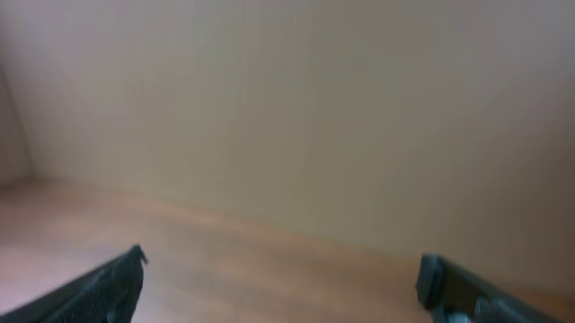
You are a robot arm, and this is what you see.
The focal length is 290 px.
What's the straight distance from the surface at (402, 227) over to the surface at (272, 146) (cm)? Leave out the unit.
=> 33.1
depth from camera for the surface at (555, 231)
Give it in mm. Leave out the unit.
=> 534
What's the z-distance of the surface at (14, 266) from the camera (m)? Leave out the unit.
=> 0.556
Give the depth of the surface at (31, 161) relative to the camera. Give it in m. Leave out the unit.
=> 0.911
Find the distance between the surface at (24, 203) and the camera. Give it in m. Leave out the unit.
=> 0.745
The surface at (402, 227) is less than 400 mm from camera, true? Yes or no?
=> no
